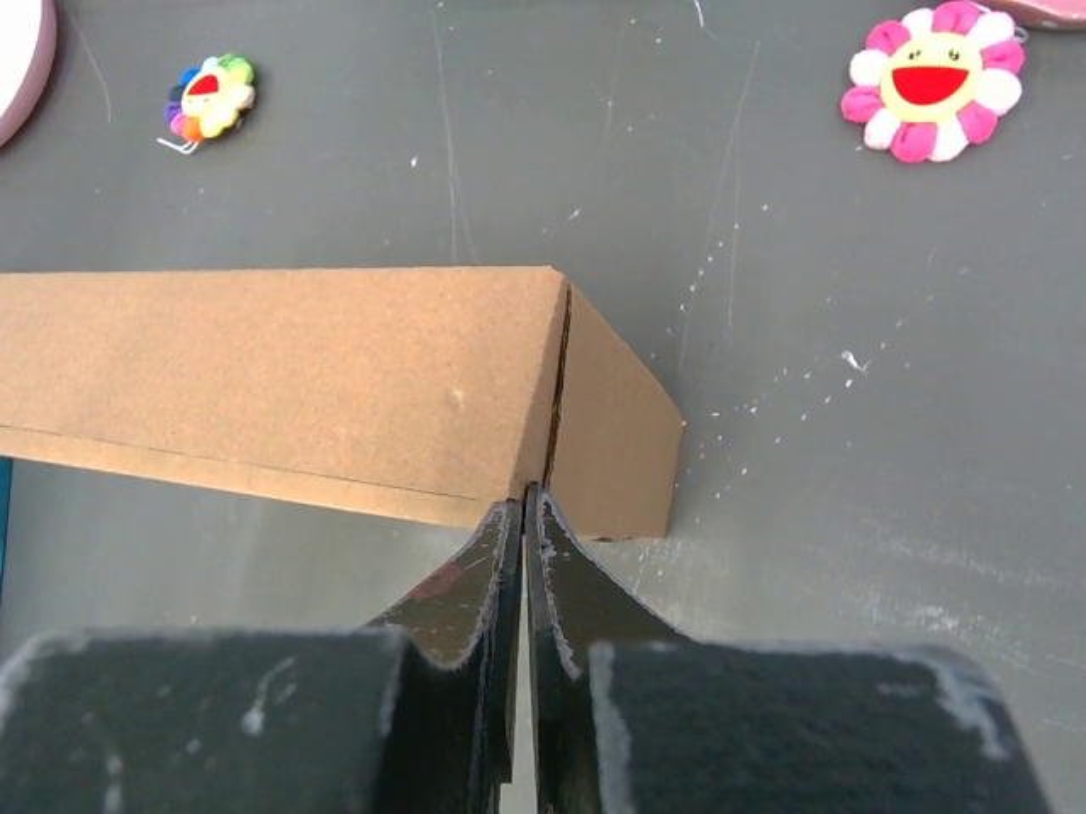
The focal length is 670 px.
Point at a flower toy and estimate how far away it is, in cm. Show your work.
Pixel: (216, 92)
Edges: (168, 124), (253, 72)
Span in the image = sqrt((253 - 168)**2 + (124 - 72)**2) = 100 px
Physical span ~ 7.1 cm
Distance from the camera = focal length * physical span / span in the image = 670 * 7.1 / 100 = 47.6 cm
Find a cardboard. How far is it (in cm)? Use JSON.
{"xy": [413, 394], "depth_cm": 15.9}
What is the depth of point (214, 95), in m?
0.443
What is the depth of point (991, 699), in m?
0.032
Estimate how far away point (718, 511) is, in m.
0.312
